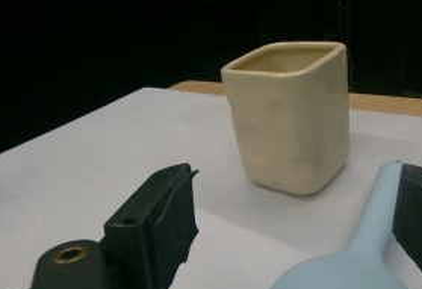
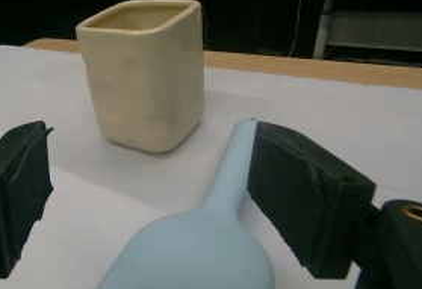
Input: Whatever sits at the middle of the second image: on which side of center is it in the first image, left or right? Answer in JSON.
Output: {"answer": "right"}
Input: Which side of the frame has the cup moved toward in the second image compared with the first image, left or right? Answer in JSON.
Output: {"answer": "left"}
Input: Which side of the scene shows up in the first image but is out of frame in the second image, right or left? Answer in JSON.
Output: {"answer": "left"}
